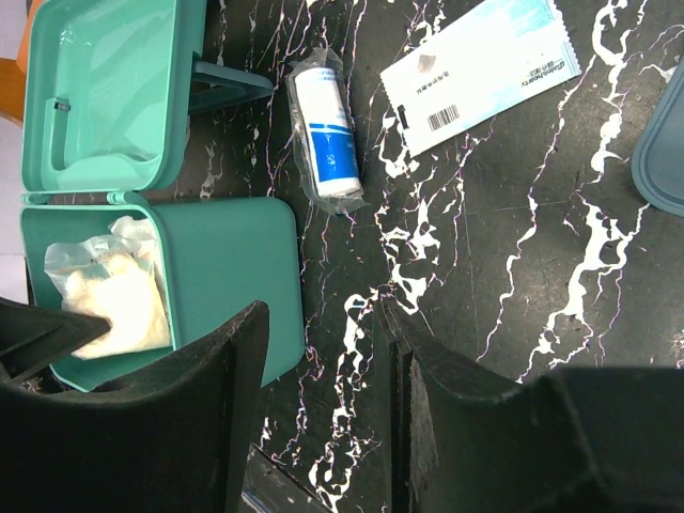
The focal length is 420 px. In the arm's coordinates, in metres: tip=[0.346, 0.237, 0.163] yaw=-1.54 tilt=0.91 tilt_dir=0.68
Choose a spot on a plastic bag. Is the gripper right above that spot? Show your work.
Plastic bag: at (316, 91)
Where the gripper would land: (465, 251)
Gap right in the picture ≈ -0.095 m
Gap up in the picture ≈ 0.101 m
Picture right, in the arm's axes = (cos(yaw), sin(yaw)) = (cos(-1.54), sin(-1.54)) = (0.031, -1.000)
Picture up, in the arm's axes = (-sin(yaw), cos(yaw)) = (1.000, 0.031)
Move = gap right × picture right + gap up × picture up = -0.095 × (0.031, -1.000) + 0.101 × (1.000, 0.031) = (0.098, 0.098) m
New position = tip + move = (0.346, 0.237) + (0.098, 0.098) = (0.444, 0.335) m
Length of the move = √(0.098² + 0.098²) = 0.139 m
Lined up (within 0.02 m)? 0.139 ≥ 0.02, so no
